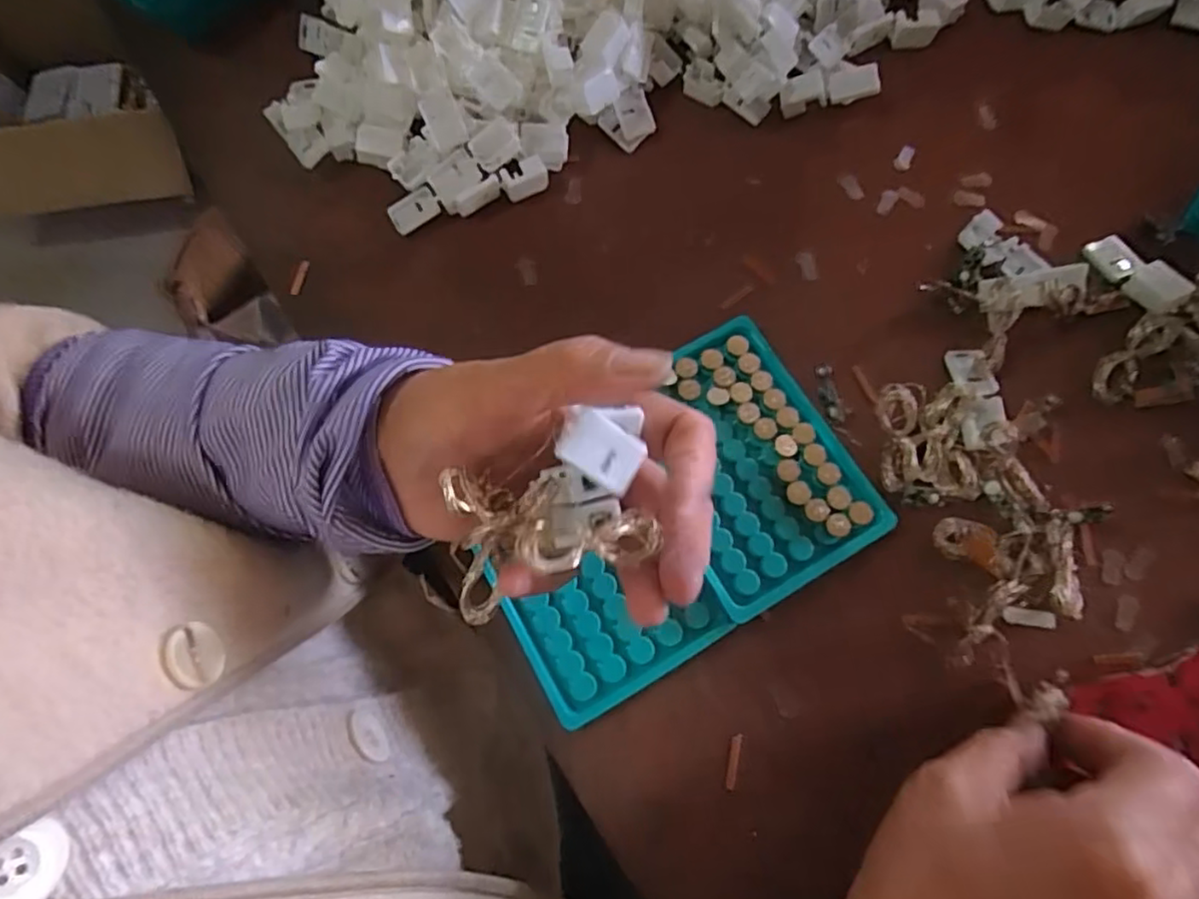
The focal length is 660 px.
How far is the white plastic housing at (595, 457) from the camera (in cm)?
21.8
